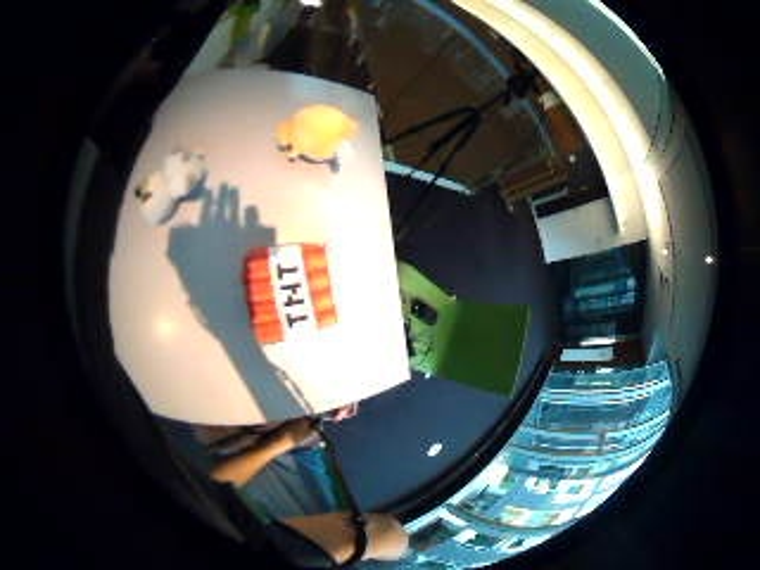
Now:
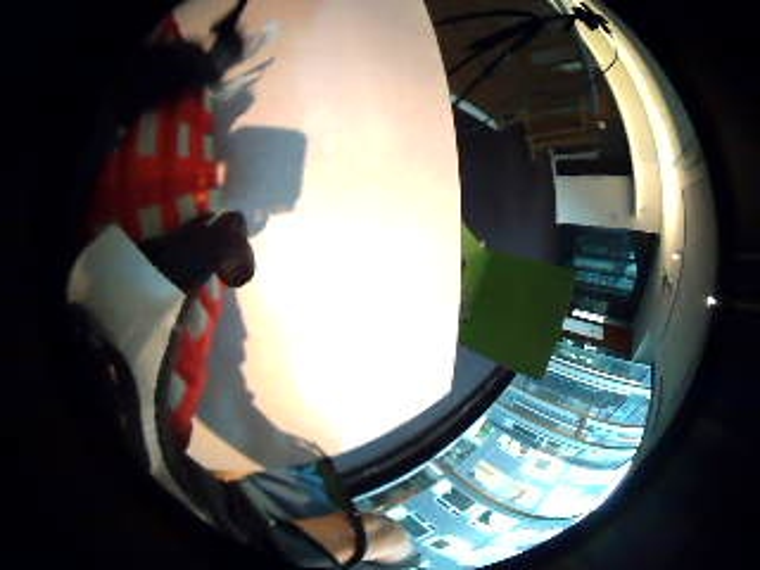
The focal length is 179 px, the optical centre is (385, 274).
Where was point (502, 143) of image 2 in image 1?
[478, 205]
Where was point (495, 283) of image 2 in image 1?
[465, 330]
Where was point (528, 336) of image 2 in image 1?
[495, 367]
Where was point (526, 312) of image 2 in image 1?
[491, 349]
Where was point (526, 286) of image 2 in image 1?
[489, 328]
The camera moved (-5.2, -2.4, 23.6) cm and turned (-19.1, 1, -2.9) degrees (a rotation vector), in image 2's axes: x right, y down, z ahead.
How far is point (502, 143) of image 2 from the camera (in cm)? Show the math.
In image 1: (478, 205)
Lens distortion: too large to triangulate
Depth by eye ≈ 135.8 cm
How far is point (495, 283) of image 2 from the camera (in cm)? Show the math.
In image 1: (465, 330)
Lens distortion: too large to triangulate
Depth by eye ≈ 61.1 cm
